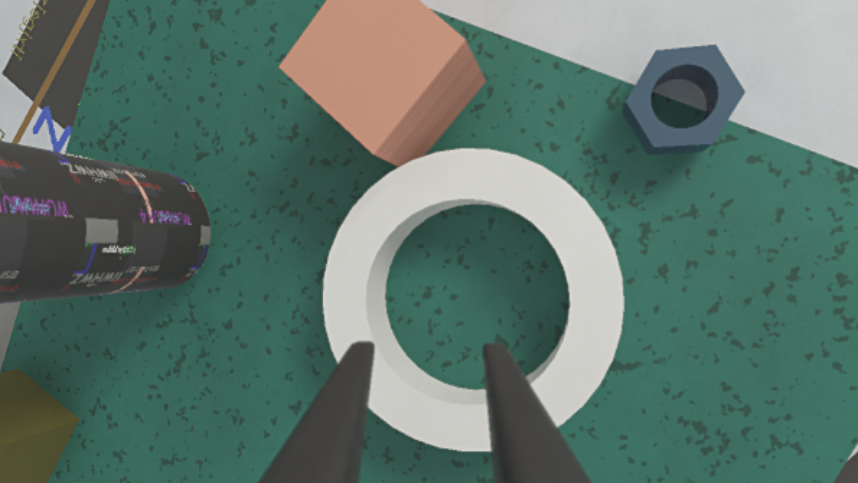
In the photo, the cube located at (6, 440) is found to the left of the gripper.
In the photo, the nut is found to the right of the gripper.
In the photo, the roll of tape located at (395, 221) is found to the left of the gripper.
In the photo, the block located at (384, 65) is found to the left of the gripper.
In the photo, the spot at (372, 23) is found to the left of the gripper.
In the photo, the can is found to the left of the gripper.
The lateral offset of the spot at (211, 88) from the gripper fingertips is 9.9 cm to the left.
